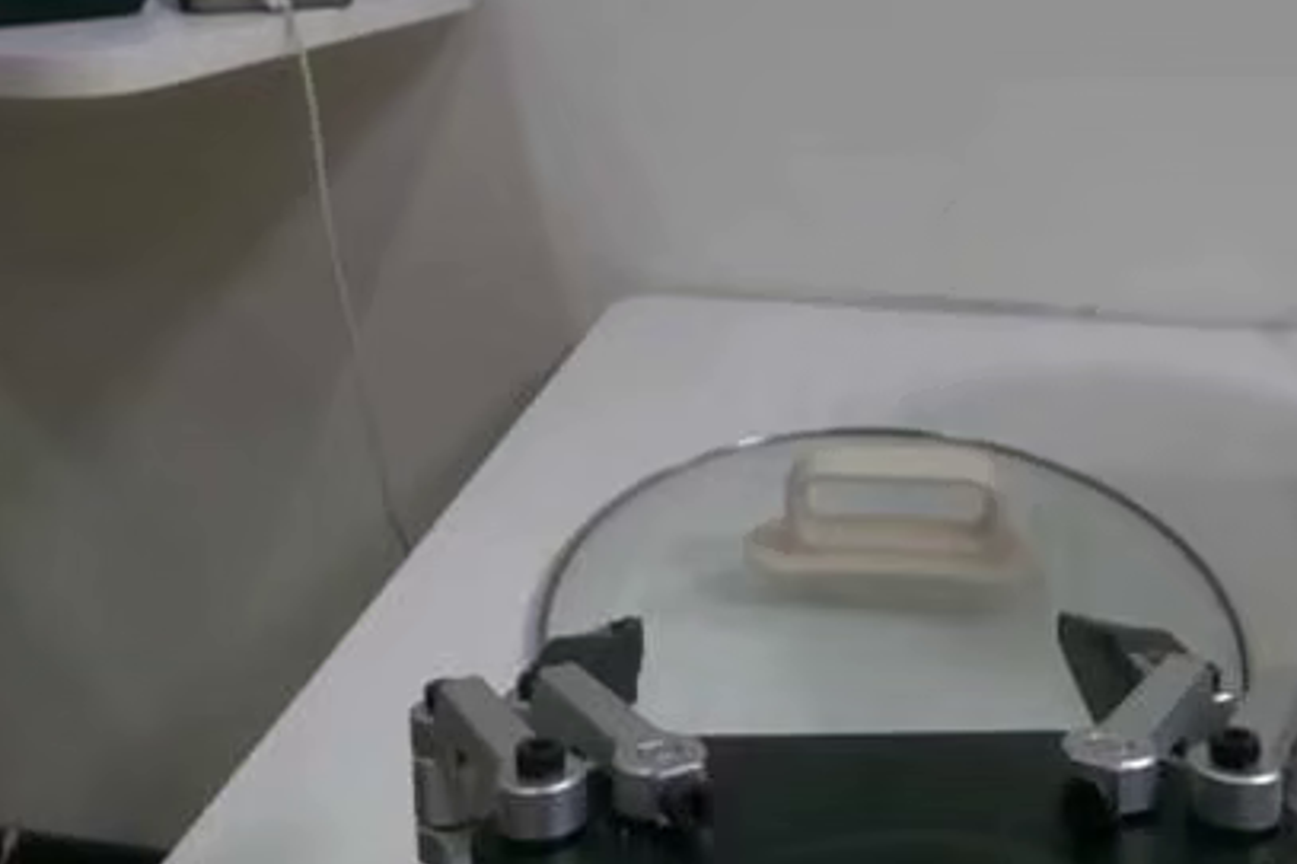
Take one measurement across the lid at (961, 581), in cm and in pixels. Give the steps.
True size ≈ 28.4 cm
Endpoints: (549, 581), (1215, 581)
Size in the image = 1215 - 549 = 666 px
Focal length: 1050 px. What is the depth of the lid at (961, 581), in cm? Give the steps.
Distance from the camera = focal length * true size / size in the image = 1050 * 28.4 / 666 = 44.8 cm
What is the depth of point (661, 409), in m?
0.591
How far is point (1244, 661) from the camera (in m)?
0.399
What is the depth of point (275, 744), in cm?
36.3
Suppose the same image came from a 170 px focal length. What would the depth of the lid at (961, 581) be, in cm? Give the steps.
Distance from the camera = focal length * true size / size in the image = 170 * 28.4 / 666 = 7.2 cm
